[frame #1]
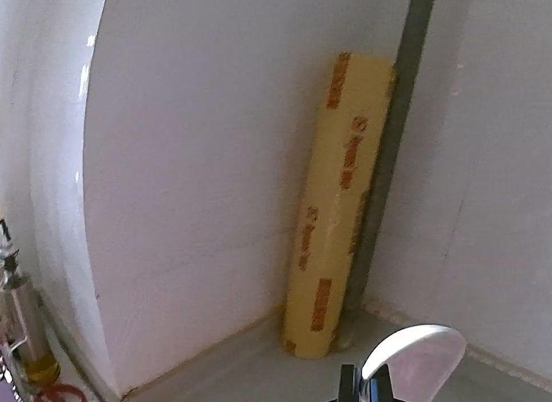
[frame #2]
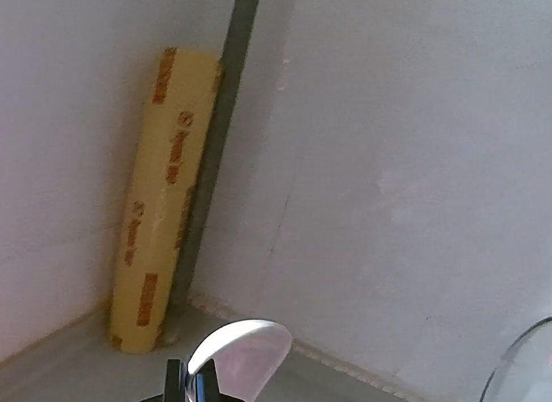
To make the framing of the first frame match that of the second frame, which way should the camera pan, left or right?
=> right
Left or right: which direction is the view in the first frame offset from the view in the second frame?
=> left
